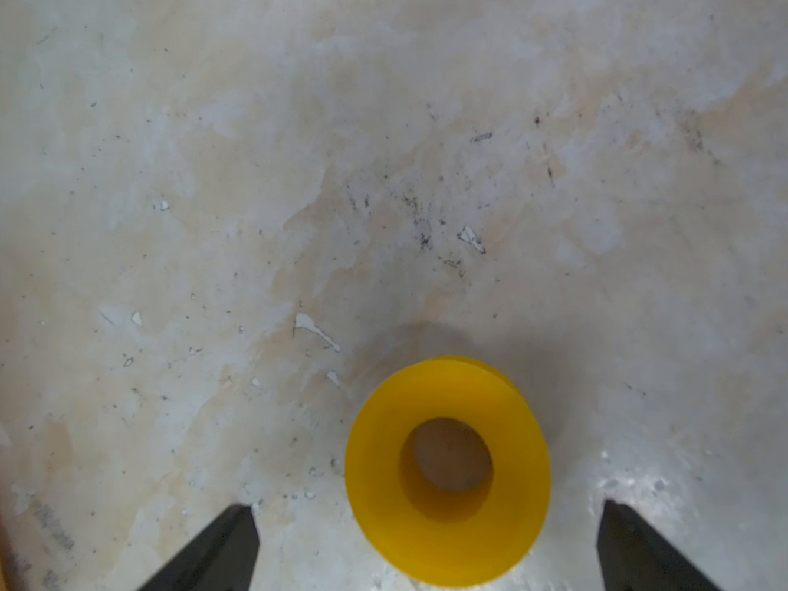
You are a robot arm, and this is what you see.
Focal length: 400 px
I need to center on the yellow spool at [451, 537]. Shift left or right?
right

